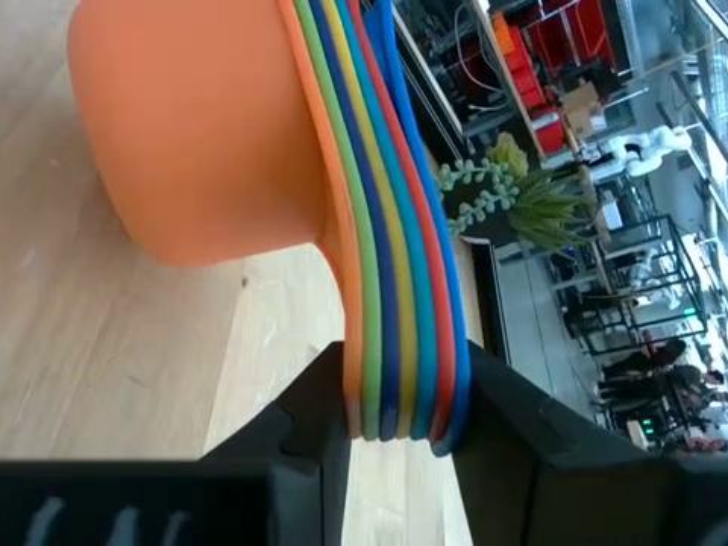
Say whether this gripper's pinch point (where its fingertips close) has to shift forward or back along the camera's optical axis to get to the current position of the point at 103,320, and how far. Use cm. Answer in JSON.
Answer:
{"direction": "forward", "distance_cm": 2.9}

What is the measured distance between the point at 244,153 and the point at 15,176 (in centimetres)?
6.7

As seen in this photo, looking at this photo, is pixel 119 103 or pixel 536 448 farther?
pixel 119 103

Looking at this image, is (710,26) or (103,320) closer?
(103,320)

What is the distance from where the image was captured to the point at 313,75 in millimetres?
108

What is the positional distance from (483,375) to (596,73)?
164.93 inches

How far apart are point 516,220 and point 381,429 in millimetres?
397

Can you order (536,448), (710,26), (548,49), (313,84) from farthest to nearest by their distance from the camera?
1. (710,26)
2. (548,49)
3. (313,84)
4. (536,448)

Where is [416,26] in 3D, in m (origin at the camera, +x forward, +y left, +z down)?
(3.298, -0.346, -1.648)

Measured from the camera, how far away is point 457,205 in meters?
0.45

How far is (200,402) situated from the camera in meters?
0.16

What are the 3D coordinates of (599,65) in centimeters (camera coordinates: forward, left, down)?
(366.6, -172.1, -151.6)

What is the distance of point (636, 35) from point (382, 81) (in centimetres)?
506.9

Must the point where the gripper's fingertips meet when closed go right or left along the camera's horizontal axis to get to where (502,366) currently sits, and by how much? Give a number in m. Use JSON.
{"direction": "right", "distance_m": 0.020}

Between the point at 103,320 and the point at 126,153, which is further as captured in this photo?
the point at 103,320

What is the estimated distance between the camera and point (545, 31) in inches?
136.93

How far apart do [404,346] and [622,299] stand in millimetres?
4709

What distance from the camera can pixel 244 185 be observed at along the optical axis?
120 millimetres

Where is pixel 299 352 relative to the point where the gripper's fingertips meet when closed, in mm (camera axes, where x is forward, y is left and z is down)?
(106, 34, 16)

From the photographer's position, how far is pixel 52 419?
0.12m

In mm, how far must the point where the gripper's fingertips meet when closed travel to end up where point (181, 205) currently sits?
63

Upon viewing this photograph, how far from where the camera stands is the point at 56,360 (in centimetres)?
12.3

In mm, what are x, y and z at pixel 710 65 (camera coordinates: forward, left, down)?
(3959, -2708, -1622)

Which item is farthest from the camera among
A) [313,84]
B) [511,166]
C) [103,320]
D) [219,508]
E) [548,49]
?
[548,49]

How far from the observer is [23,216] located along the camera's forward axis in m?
0.13

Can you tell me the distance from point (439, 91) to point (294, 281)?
379 millimetres

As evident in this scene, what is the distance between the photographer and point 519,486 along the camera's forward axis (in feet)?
0.21
